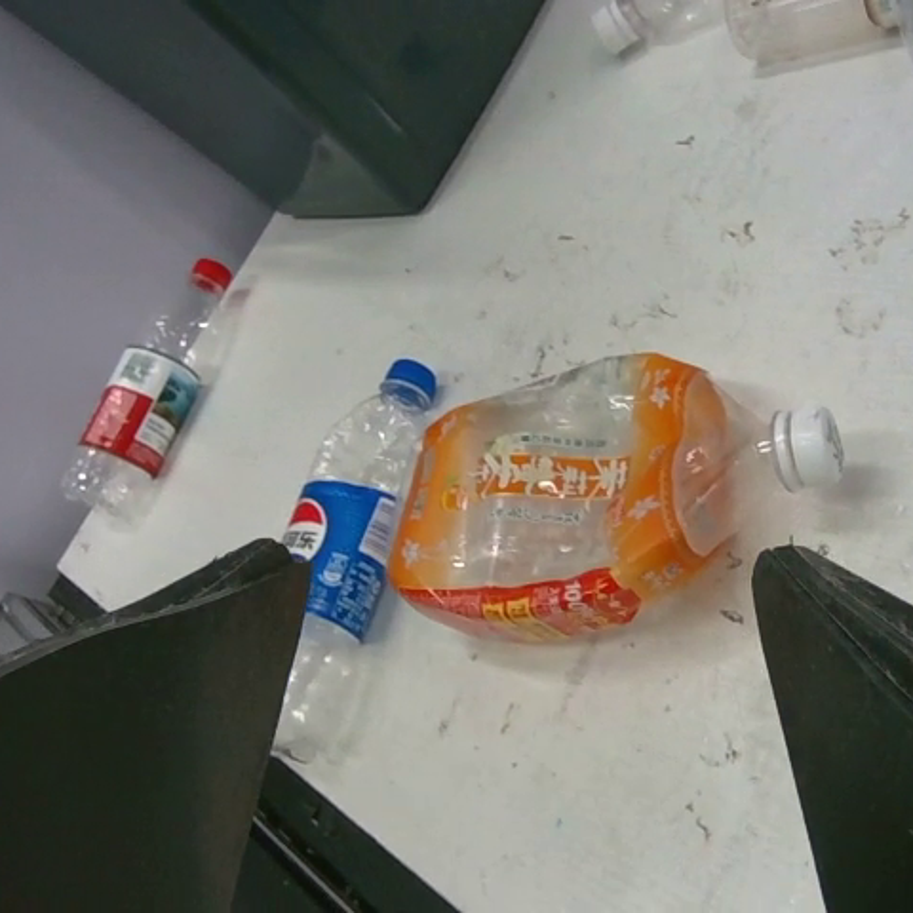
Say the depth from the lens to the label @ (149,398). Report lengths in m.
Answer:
0.648 m.
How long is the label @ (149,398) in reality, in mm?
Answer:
87 mm.
